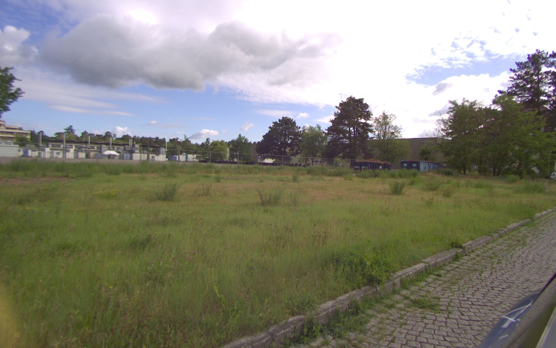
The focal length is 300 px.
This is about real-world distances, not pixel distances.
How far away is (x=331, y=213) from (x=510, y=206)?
6.68 m

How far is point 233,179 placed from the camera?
19.7m

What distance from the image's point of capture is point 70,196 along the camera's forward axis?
8.95 metres

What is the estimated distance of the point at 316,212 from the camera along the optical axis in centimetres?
837

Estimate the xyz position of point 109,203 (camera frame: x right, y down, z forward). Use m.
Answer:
(-4.36, 0.74, 7.68)

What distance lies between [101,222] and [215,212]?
9.20ft

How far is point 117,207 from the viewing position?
25.1 feet

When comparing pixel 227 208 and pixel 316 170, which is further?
pixel 316 170

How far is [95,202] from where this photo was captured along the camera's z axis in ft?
25.7

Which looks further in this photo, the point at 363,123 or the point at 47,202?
the point at 363,123

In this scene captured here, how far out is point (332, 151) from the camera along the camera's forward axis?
76.3 m

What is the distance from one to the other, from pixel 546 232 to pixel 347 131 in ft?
230

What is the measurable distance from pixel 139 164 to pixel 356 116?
62915 mm

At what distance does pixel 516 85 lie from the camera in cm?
5175

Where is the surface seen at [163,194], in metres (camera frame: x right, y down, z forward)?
(-3.94, 0.67, 10.21)

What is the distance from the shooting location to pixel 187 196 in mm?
11005

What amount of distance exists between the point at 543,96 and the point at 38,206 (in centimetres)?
6172

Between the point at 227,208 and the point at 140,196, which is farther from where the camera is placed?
the point at 140,196

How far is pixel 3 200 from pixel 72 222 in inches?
156

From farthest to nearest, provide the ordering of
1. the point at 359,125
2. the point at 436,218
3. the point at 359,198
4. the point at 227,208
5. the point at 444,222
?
the point at 359,125
the point at 359,198
the point at 227,208
the point at 436,218
the point at 444,222

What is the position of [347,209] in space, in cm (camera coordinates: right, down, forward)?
(209, 101, 909)

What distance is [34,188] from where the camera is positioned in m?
10.4

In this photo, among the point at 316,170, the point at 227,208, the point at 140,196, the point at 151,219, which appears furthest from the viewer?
the point at 316,170
